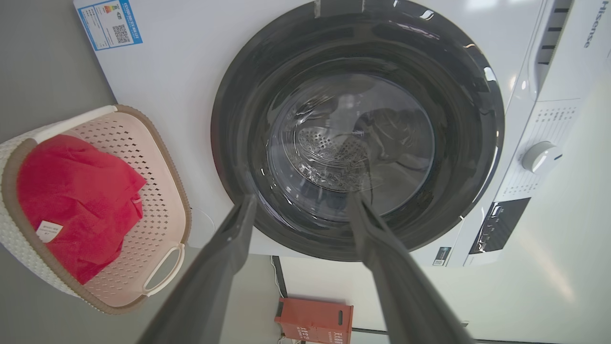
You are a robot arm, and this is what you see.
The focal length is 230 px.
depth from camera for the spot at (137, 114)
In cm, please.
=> ~40.3 centimeters
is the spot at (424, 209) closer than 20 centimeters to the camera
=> no
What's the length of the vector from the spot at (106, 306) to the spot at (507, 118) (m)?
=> ~0.732 meters
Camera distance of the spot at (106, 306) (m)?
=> ~0.345 meters
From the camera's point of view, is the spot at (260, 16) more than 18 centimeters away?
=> yes
